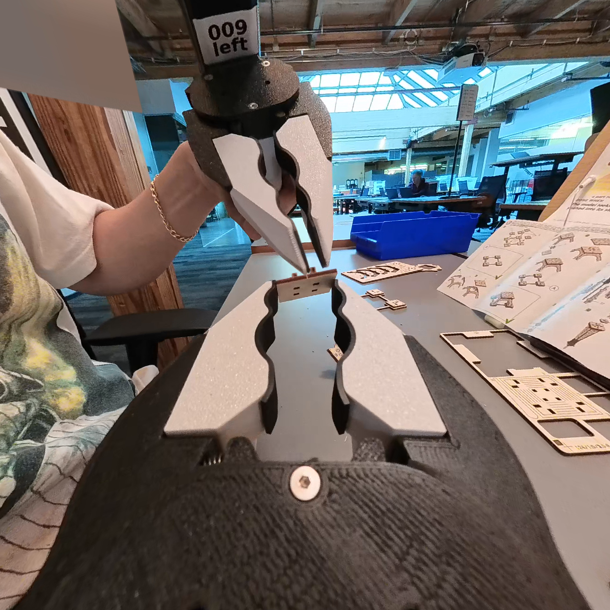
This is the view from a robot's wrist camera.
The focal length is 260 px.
Give me the depth of the small square wooden plate seen at (304, 290).
A: 0.14 m B: 0.09 m
A
From where this photo was taken, how far away is the spot at (318, 53)?
A: 4.19 m B: 2.28 m
A
distance camera the spot at (411, 264)
A: 0.34 m B: 0.64 m
B
